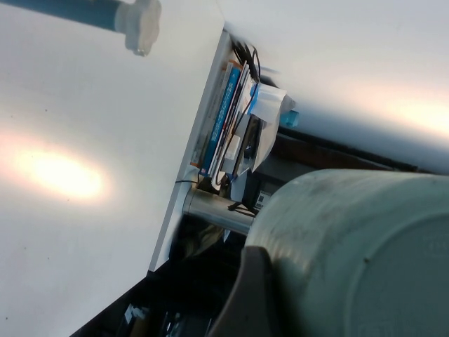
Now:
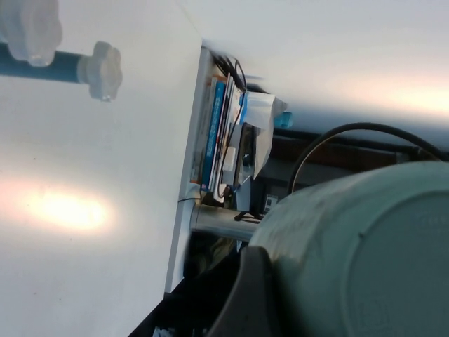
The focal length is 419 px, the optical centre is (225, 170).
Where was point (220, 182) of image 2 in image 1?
[220, 170]
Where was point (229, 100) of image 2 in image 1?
[241, 88]
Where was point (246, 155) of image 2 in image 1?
[248, 147]
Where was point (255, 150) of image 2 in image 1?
[258, 143]
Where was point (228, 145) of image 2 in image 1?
[234, 133]
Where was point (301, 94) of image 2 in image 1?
[312, 94]
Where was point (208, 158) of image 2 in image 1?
[212, 143]
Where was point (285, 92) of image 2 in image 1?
[296, 90]
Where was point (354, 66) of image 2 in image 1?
[373, 73]
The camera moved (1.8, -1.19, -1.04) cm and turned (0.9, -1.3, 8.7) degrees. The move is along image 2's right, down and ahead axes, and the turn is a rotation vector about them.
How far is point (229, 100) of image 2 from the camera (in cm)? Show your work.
Same point in image 1: (241, 88)
Lens distortion: small
Without the rotation = (241, 88) rotated by (-0.9, 1.3, -8.7) degrees = (238, 93)
Parallax in x = 238 - 229 = 9 px, too small to triangulate
Estimated depth ≈ 77.2 cm
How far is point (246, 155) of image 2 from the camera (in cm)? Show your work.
Same point in image 1: (248, 147)
Lens distortion: small
Without the rotation = (248, 147) rotated by (-0.9, 1.3, -8.7) degrees = (254, 150)
Parallax in x = 254 - 246 = 8 px, too small to triangulate
Estimated depth ≈ 91.9 cm
